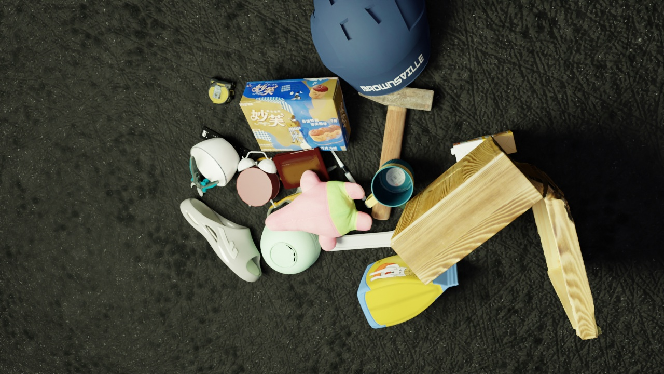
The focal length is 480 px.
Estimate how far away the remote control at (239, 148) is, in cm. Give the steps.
Edge pixels: (201, 131), (246, 155)
Actual span parallel to the image plane ≈ 12.4 cm
Apparent span = sqrt((246 - 201)^2 + (155 - 131)^2) = 51 px
Depth = focal length * actual span / apparent span = 480 * 12.4 / 51 = 116.7 cm
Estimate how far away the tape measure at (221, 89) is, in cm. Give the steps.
Edge pixels: (208, 91), (233, 91)
Actual span parallel to the image plane ≈ 6.1 cm
Apparent span = 233 - 208 = 25 px
Depth = focal length * actual span / apparent span = 480 * 6.1 / 25 = 117.1 cm
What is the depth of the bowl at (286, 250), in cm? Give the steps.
Edge pixels: (260, 250), (321, 250)
Actual span parallel to the image plane ≈ 14.5 cm
Apparent span = 321 - 260 = 61 px
Depth = focal length * actual span / apparent span = 480 * 14.5 / 61 = 114.1 cm
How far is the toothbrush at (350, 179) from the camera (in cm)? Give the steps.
Edge pixels: (332, 150), (369, 208)
Actual span parallel to the image plane ≈ 15.7 cm
Apparent span = sqrt((369 - 332)^2 + (208 - 150)^2) = 69 px
Depth = focal length * actual span / apparent span = 480 * 15.7 / 69 = 109.2 cm
